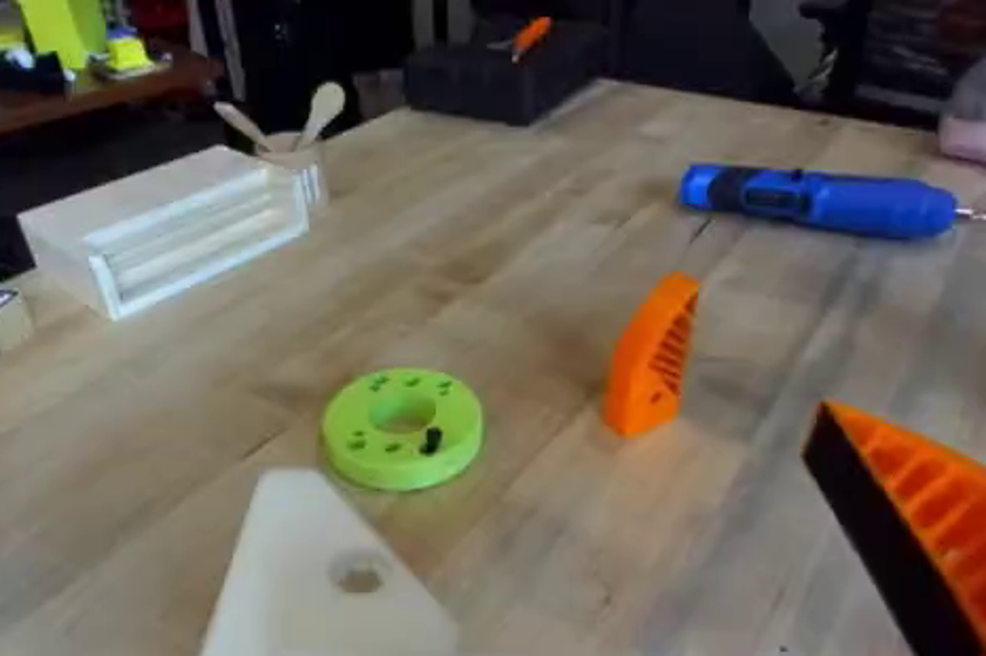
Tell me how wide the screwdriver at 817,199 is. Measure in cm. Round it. 4 centimetres, roughly.
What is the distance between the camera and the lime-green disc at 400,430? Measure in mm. 442 millimetres or so.
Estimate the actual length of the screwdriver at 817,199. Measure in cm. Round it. About 24 centimetres.
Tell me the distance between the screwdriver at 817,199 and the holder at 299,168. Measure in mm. Estimated: 430 millimetres.
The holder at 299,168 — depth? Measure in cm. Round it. It's about 67 centimetres away.
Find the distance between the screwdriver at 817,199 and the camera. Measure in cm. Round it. The depth is 62 centimetres.
